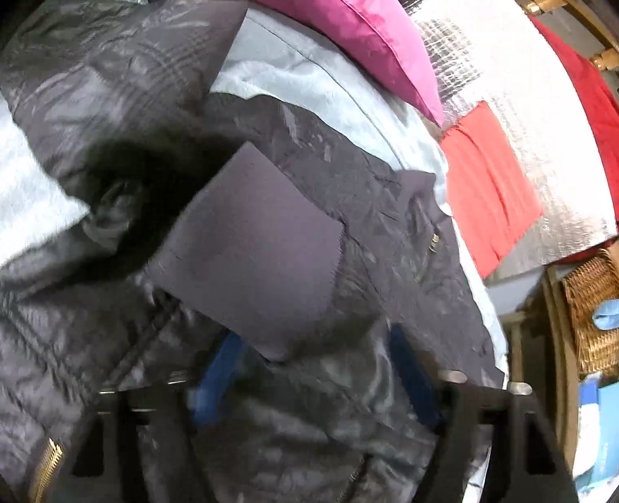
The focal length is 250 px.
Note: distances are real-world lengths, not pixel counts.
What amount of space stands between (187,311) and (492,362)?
0.45 meters

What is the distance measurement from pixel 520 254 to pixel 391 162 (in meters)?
0.75

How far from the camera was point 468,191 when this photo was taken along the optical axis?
50.4 cm

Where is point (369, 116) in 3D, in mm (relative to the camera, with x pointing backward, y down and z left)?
(-279, -173, -76)

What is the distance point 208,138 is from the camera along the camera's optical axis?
125 mm

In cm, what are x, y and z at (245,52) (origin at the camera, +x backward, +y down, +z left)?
(-22.3, -24.2, 7.8)

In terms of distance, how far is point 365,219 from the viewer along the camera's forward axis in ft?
0.69

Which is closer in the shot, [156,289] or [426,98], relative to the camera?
[156,289]

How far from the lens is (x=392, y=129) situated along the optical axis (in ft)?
0.97

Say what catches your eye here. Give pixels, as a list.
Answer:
- wicker basket (596, 307)
- jacket (88, 307)

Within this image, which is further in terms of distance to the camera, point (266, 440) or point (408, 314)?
point (408, 314)

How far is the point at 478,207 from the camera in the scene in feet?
1.69

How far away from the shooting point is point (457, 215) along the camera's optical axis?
510 millimetres

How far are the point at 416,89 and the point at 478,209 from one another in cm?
41.3

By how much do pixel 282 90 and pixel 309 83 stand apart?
3.3 centimetres

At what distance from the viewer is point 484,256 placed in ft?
1.80

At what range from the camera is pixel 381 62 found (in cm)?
23.0

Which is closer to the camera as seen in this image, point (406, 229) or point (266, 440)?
point (266, 440)
